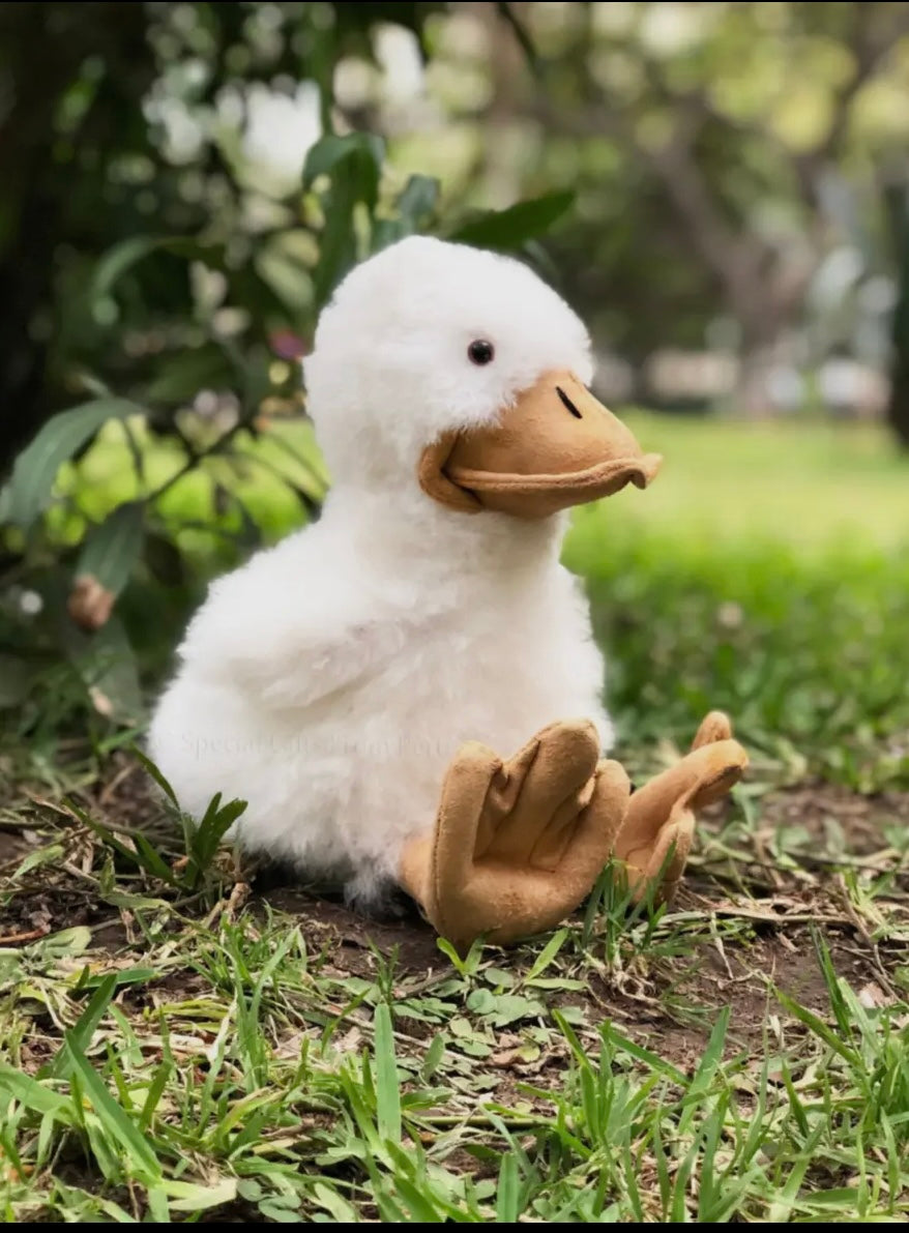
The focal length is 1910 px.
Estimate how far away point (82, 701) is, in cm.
88.5
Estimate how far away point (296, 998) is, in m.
0.64
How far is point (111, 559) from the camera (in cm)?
89.5
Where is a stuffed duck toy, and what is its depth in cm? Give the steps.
Location: (436, 621)
Opposite edges: (436, 242), (436, 928)
Apparent span = 928 - 242 = 686 px
Real span ≈ 24.0 cm
Distance = focal length · real span / apparent span = 1910 · 24.0 / 686 = 66.8 cm
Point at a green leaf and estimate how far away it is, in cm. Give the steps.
Location: (342, 200)
Opposite edges: (323, 303), (353, 134)
Apparent span = √((353 - 323)² + (303 - 134)²) = 172 px
Real span ≈ 8.1 cm
Distance = focal length · real span / apparent span = 1910 · 8.1 / 172 = 89.9 cm
